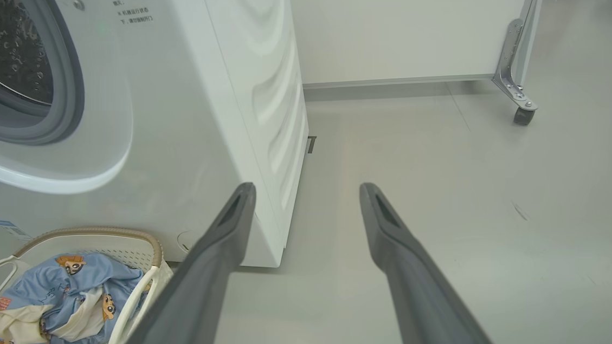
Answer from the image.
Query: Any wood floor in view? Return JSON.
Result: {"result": false}
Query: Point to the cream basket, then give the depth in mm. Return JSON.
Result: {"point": [137, 242], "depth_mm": 432}
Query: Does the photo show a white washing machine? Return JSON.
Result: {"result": true}
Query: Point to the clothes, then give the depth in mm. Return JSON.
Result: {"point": [52, 302], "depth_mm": 383}
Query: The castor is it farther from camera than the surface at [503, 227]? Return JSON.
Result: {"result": true}
